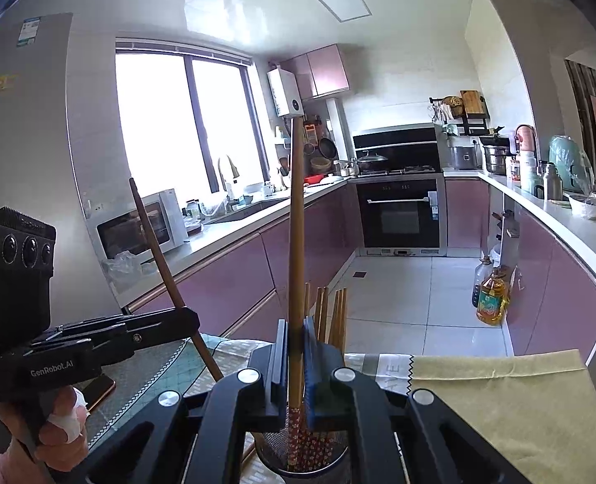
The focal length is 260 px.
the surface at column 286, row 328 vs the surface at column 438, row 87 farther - The surface at column 438, row 87
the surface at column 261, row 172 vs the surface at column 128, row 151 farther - The surface at column 261, row 172
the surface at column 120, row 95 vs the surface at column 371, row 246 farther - The surface at column 371, row 246
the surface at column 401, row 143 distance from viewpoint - 2.33 m
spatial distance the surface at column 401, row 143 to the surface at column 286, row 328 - 2.68 m
